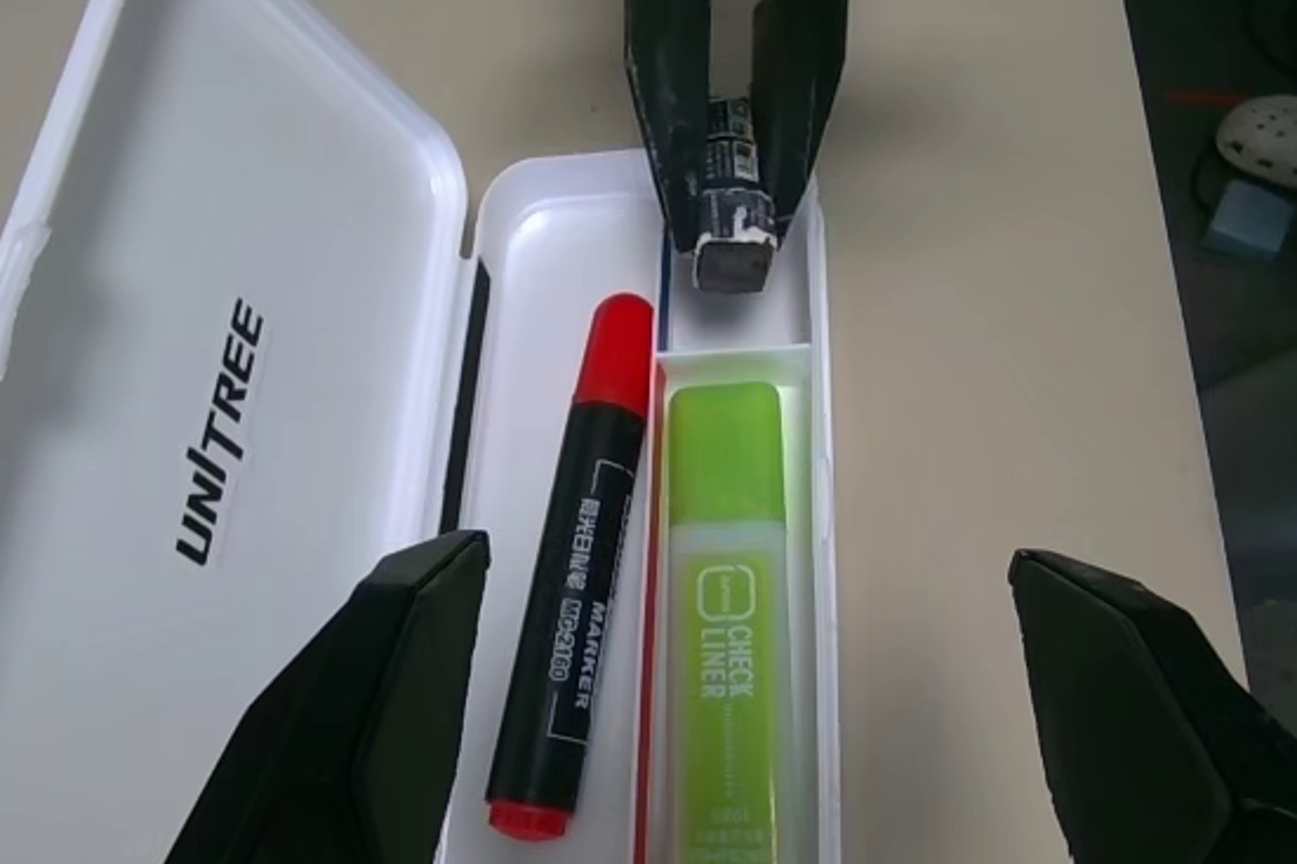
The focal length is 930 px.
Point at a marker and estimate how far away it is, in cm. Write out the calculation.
Location: (563, 629)
Edge pixels: (522, 839), (639, 296)
Span in pixels = √((639 − 522)² + (839 − 296)²) = 555 px
Real span ≈ 12.6 cm
Distance from the camera = focal length × real span / span in pixels = 930 × 12.6 / 555 = 21.1 cm
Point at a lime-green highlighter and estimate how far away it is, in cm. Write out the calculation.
Location: (726, 493)
Edge pixels: (672, 651), (790, 649)
Span in pixels = √((790 − 672)² + (651 − 649)²) = 118 px
Real span ≈ 2.4 cm
Distance from the camera = focal length × real span / span in pixels = 930 × 2.4 / 118 = 18.9 cm
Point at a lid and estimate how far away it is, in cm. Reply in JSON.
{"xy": [194, 429], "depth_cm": 17.2}
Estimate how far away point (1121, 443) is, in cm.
20.4
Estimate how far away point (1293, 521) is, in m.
0.359
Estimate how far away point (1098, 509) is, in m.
0.199
